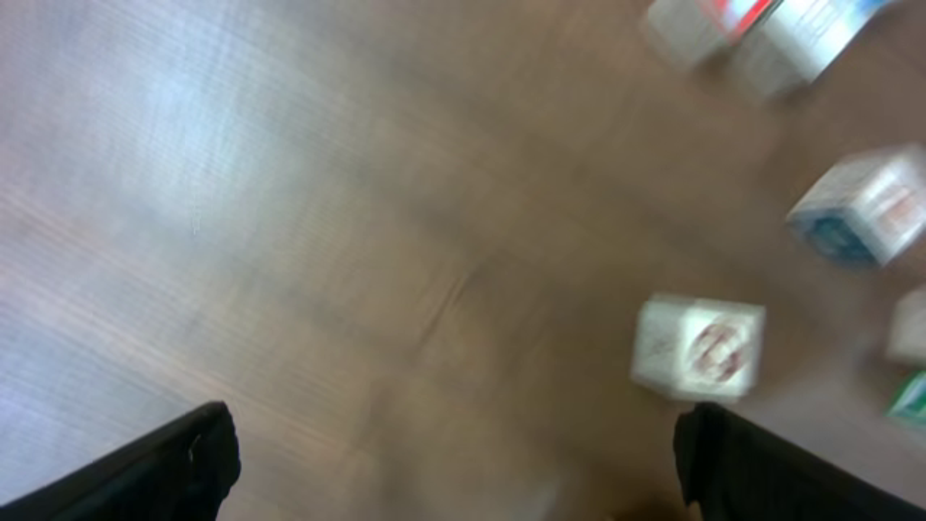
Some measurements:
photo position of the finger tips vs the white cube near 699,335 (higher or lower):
lower
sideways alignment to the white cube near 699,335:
9 centimeters to the right
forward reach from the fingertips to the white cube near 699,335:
7 centimeters
